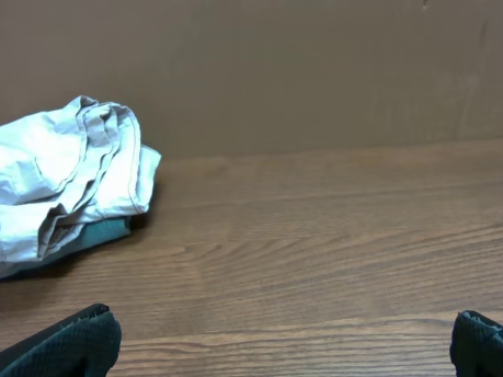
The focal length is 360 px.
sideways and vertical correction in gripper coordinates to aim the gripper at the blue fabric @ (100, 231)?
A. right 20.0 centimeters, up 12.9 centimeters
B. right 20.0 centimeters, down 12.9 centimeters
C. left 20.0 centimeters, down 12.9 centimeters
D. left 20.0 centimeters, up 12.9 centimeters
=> C
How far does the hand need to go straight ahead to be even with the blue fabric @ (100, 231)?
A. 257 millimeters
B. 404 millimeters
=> A
